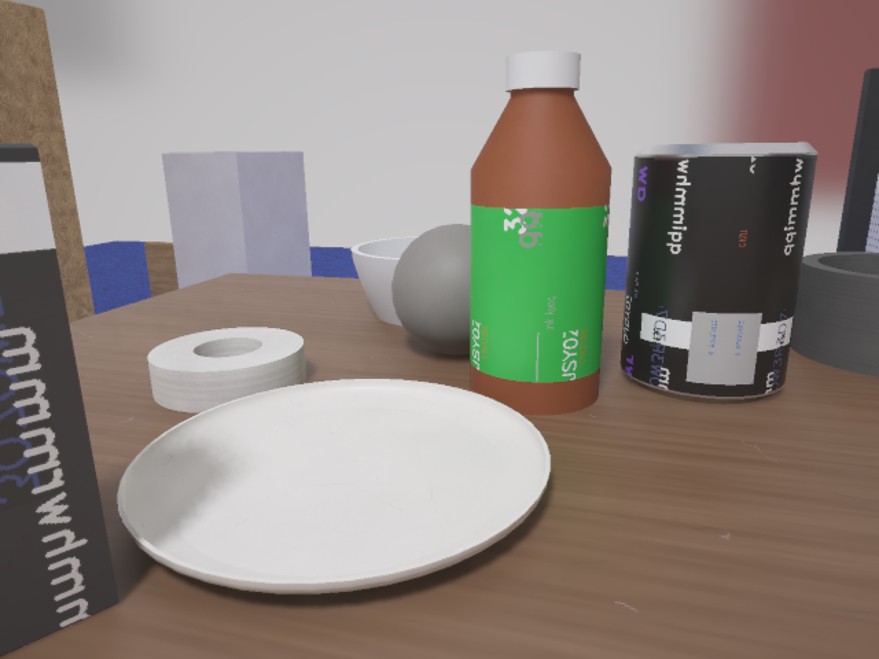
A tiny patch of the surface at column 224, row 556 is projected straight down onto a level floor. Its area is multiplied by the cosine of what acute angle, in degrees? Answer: approx. 2 deg
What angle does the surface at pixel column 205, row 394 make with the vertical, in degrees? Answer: approx. 0 deg
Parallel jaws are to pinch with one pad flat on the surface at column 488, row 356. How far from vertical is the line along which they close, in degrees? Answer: approx. 90 deg
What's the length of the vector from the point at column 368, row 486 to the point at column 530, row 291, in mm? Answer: approx. 101 mm
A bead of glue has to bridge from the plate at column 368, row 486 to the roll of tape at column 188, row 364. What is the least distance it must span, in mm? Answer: approx. 12 mm
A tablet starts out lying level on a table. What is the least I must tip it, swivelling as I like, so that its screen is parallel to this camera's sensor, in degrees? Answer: approx. 74 deg
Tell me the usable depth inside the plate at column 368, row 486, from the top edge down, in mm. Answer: approx. 8 mm
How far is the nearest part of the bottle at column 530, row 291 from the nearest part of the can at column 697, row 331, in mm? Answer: approx. 17 mm
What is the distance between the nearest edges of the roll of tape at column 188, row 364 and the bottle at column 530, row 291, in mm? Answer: approx. 81 mm
